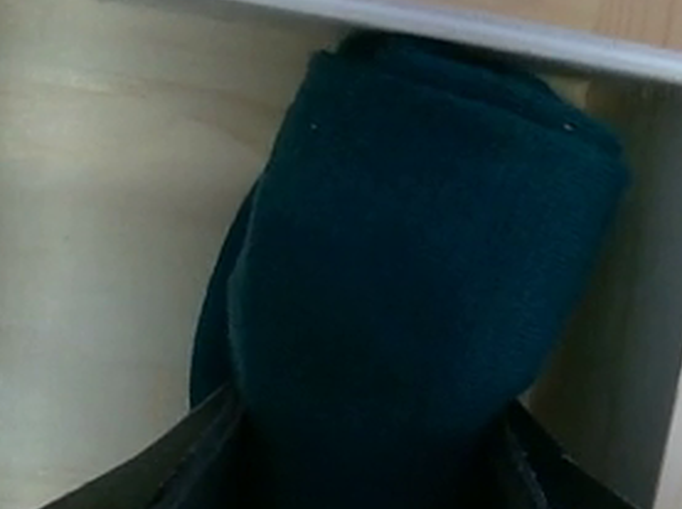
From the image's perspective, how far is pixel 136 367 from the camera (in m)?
0.153

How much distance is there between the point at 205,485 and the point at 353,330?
2.5 cm

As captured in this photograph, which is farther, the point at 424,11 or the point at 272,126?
the point at 272,126

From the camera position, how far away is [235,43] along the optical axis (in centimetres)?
14.5

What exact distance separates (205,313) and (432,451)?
4.5 centimetres

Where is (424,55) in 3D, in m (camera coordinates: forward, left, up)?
(0.112, -0.010, 0.023)

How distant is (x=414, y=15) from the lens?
0.351 ft

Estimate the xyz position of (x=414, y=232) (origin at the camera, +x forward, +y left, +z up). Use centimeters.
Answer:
(11.3, -0.9, 0.3)

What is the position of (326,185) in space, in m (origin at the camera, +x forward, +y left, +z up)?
(0.115, 0.002, 0.008)

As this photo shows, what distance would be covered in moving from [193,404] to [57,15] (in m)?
0.060

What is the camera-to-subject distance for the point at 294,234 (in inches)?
4.56

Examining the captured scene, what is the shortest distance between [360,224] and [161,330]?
0.169 ft

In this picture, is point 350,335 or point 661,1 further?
point 661,1

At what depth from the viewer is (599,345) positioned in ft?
0.468

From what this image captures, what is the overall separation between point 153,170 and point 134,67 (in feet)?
0.050

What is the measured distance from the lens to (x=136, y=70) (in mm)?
144

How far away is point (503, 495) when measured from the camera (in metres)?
0.105

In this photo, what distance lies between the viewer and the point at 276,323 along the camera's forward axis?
11.8 cm

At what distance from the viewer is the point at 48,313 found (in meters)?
0.149

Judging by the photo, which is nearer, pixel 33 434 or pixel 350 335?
pixel 350 335

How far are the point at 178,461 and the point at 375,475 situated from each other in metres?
0.025
